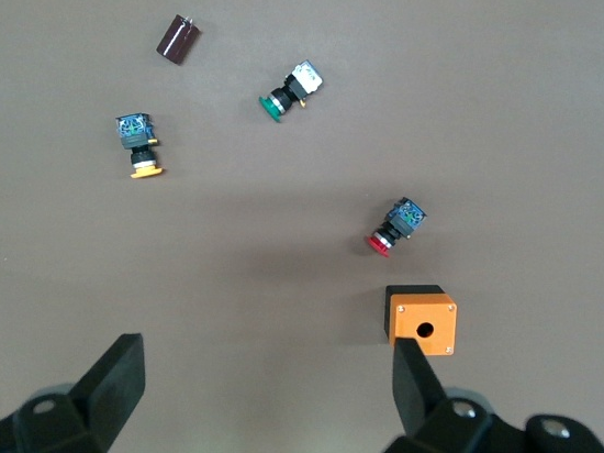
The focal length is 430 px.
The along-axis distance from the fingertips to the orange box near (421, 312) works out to 35.6 cm.
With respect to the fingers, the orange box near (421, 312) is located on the right.
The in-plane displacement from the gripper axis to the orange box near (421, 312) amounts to 16.6 cm right and 13.6 cm down.
